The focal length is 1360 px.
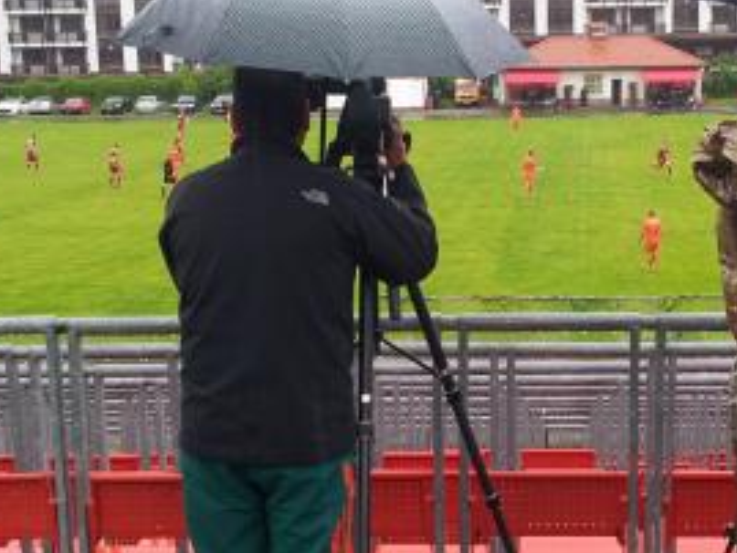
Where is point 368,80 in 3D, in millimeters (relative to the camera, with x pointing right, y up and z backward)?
(3, 592, -4136)

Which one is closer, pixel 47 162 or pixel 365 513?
pixel 365 513

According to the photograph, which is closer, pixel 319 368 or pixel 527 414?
pixel 319 368

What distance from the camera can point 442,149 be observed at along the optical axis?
5278cm

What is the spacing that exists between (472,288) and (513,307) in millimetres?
1925

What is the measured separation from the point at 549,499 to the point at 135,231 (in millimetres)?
27317

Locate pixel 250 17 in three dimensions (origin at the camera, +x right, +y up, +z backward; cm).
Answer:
(-33, 73, -392)

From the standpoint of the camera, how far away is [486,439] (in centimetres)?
914

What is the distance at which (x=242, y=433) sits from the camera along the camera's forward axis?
4.07 m

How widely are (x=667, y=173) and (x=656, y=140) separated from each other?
1435 centimetres

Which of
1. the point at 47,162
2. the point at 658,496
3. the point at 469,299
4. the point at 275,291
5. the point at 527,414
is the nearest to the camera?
the point at 275,291

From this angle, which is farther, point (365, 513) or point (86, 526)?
point (86, 526)

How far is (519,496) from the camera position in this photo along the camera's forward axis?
516 centimetres

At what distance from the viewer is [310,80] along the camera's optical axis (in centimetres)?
444

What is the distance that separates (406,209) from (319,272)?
0.35 m

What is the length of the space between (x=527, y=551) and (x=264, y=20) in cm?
281

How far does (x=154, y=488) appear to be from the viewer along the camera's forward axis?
5.28 meters

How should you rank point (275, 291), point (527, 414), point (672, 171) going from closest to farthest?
point (275, 291) < point (527, 414) < point (672, 171)

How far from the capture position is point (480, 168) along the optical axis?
146 feet

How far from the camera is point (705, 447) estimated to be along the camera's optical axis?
347 inches

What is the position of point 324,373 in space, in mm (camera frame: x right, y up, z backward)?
(-128, -291, -4089)

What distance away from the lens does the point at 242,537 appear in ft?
14.0

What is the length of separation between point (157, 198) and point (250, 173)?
34.5 metres
